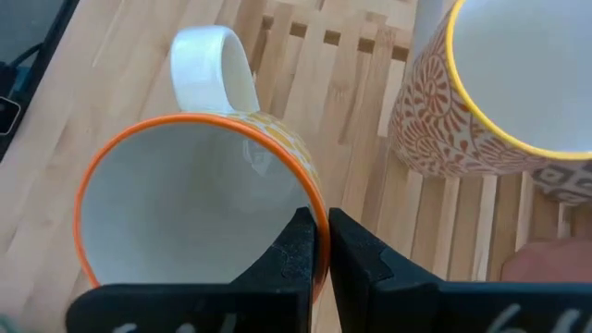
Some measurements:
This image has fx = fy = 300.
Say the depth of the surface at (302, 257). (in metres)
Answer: 0.069 m from the camera.
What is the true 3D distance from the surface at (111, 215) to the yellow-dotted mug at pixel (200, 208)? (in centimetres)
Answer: Around 3.7 cm, point to point.
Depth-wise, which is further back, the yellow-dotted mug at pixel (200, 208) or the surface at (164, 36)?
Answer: The surface at (164, 36) lies farther out.
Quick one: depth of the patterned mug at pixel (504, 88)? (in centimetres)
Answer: 12.6 cm.
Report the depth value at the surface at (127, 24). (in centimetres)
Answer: Roughly 40.5 cm.
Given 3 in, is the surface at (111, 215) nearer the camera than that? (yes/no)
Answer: No.
